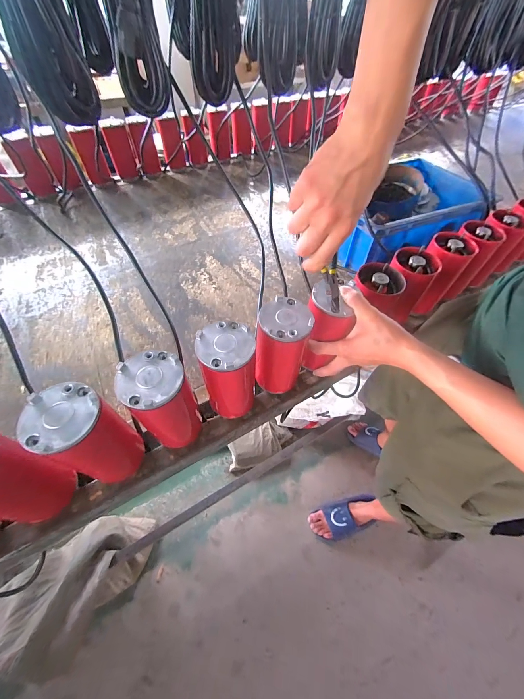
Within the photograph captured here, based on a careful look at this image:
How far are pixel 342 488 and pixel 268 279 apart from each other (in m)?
0.965

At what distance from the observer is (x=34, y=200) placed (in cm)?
94.5

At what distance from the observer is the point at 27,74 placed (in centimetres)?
33.0

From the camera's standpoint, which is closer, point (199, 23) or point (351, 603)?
point (199, 23)

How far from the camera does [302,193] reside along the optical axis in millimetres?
293

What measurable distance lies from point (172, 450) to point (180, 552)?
0.809 m

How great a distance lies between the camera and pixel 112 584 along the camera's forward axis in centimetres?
93.6

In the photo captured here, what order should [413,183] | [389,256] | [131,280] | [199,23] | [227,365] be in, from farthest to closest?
[413,183] → [131,280] → [389,256] → [199,23] → [227,365]

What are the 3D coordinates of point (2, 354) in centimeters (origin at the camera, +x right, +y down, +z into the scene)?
(-51.7, 0.9, 54.1)

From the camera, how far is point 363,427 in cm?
123.5

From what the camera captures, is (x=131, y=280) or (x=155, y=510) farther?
(x=155, y=510)

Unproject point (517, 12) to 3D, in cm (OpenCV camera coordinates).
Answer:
(59.1, -77.8, 62.8)

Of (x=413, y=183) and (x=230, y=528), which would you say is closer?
(x=413, y=183)

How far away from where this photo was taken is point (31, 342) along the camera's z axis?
56.5cm

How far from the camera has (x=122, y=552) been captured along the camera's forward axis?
85.9 centimetres

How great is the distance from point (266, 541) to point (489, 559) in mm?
861

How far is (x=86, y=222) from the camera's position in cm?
85.5

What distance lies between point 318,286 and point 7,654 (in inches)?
42.77

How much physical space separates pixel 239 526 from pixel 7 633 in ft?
2.234

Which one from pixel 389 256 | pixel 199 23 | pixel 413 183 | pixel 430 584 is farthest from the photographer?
pixel 430 584

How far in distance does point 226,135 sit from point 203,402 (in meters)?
1.080

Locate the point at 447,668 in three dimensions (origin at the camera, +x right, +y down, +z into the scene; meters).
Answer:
(0.562, 0.962, 0.820)

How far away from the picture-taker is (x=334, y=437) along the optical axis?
1273mm
